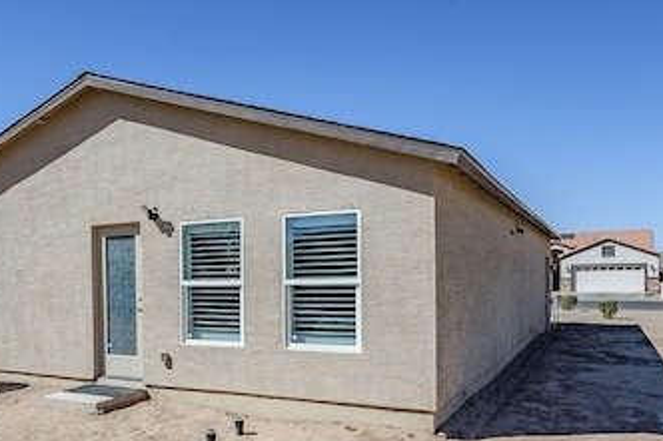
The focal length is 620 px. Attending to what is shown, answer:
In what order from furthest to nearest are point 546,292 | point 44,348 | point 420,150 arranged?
1. point 546,292
2. point 44,348
3. point 420,150

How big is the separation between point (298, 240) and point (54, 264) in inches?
160

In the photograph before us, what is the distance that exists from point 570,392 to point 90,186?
7981 millimetres

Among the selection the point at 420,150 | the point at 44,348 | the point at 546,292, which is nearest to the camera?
the point at 420,150

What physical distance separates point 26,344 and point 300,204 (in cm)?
520

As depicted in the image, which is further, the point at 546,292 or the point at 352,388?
the point at 546,292

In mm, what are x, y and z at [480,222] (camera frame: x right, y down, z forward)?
(2110, 73, 9802)

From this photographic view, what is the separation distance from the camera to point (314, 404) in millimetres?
7274

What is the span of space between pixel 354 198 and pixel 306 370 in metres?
2.07

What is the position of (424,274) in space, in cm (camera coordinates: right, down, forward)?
(96, 60, 697)

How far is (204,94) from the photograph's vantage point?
25.6 feet

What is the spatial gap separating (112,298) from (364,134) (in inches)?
173

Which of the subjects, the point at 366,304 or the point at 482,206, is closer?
the point at 366,304

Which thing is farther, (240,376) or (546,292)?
(546,292)

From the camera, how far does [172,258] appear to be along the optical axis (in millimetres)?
8110

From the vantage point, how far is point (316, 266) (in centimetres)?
744

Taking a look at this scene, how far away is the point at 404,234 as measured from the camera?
7055 millimetres

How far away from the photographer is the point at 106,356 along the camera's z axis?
874cm

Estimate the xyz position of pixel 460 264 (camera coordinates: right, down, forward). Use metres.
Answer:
(1.55, 0.58, 8.21)

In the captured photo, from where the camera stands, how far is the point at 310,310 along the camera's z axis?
7474 millimetres

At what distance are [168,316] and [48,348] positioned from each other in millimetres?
2429

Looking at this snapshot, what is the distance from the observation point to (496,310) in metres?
11.1

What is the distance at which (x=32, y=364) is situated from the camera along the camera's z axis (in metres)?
9.07
